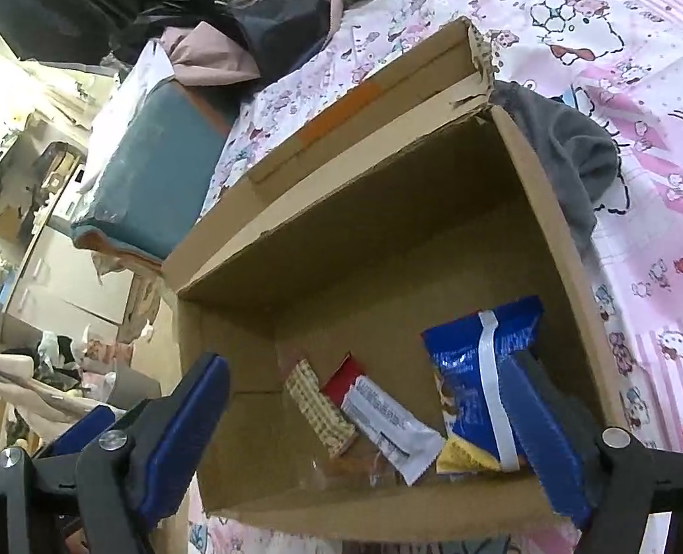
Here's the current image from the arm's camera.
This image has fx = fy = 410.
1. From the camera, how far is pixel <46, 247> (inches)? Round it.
87in.
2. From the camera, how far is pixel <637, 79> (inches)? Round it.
9in.
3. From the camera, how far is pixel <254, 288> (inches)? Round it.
13in.
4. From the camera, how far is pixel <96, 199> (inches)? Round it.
22in.
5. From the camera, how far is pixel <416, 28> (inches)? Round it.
20in.
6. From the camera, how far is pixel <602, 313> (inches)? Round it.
9in.
